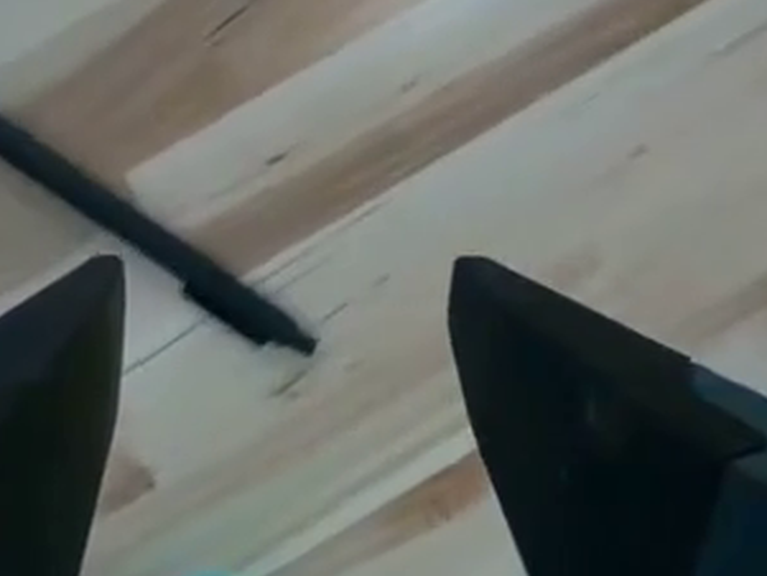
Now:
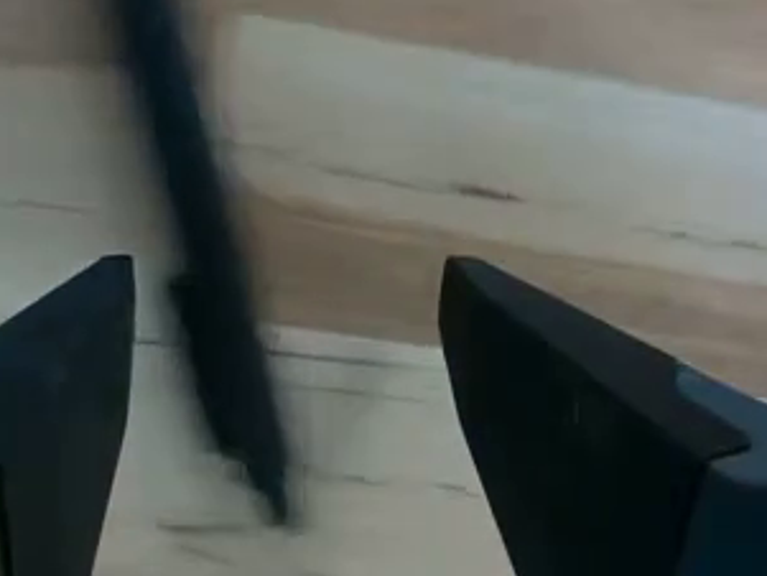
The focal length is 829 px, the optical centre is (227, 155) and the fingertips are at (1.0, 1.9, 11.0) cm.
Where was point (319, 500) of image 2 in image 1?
[326, 329]
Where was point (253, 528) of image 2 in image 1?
[311, 365]
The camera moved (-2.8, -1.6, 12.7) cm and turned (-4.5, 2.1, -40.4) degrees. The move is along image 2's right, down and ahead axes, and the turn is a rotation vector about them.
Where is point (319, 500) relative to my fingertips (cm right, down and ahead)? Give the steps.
Same point in image 1: (326, 329)
Lens distortion: small
Corrected for the turn = (326, 329) rotated by (4.5, -2.1, 40.4) degrees = (184, 279)
Shift in y = 279 - 500 = -221 px
Pixels from centre = 279 - 155 = 124 px
Depth = (focal length * move down - pixels from centre * move ahead) / shift = (829 * (-1.6) - 124 * 12.7) / (-221) = (-1326.4 - 1574.8) / (-221) = -2901.2 / (-221) = 13.1 cm
Right of the camera = (x - centre x) * depth / focal length = (319 - 227) * 13.1 / 829 = 1.5 cm
Down from the camera = (y - centre y) * depth / focal length = (500 - 155) * 13.1 / 829 = 5.5 cm
Offset = (right, down, depth) - fingertips = (1.5, 5.5, 13.1) - (1.0, 1.9, 11.0) = (0.5, 3.6, 2.1) cm
Between the fingers? no
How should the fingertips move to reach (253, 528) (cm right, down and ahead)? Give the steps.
Same point in image 1: (311, 365)
Lens distortion: small
Corrected for the turn = (311, 365) rotated by (4.5, -2.1, 40.4) degrees = (150, 296)
Shift in y = 296 - 528 = -232 px
Pixels from centre = 296 - 155 = 141 px
Depth = (focal length * move down - pixels from centre * move ahead) / shift = (829 * (-1.6) - 141 * 12.7) / (-232) = (-1326.4 - 1790.7) / (-232) = -3117.1 / (-232) = 13.4 cm
Right of the camera = (x - centre x) * depth / focal length = (253 - 227) * 13.4 / 829 = 0.4 cm
Down from the camera = (y - centre y) * depth / focal length = (528 - 155) * 13.4 / 829 = 6.0 cm
Offset = (right, down, depth) - fingertips = (0.4, 6.0, 13.4) - (1.0, 1.9, 11.0) = (-0.6, 4.1, 2.4) cm
Between the fingers? no
